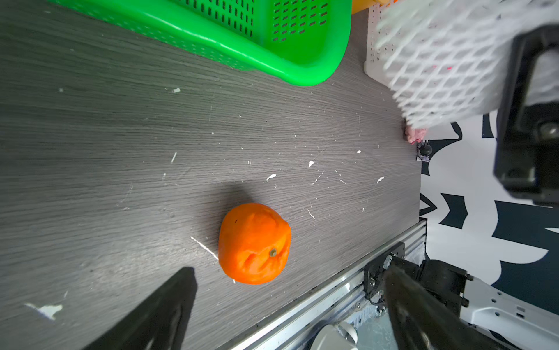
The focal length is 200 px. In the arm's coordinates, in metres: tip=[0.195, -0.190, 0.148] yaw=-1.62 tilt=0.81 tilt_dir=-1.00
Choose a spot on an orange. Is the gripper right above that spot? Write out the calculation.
Orange: pixel (255, 232)
Going straight down, the gripper lands at: (198, 218)
Gap right in the picture ≈ 0.030 m
Gap up in the picture ≈ -0.005 m
Picture right, in the arm's axes = (cos(yaw), sin(yaw)) = (cos(-1.62), sin(-1.62)) = (-0.049, -0.999)
Picture up, in the arm's axes = (-sin(yaw), cos(yaw)) = (0.999, -0.049)
Move = gap right * picture right + gap up * picture up = 0.030 * (-0.049, -0.999) + (-0.005) * (0.999, -0.049) = (-0.006, -0.030) m
Goal = tip + move = (0.195, -0.190) + (-0.006, -0.030) = (0.189, -0.220) m
Distance to move = sqrt((-0.006)^2 + (-0.030)^2) = 0.031 m
Lined up (within 0.02 m)? 0.031 >= 0.02, so no
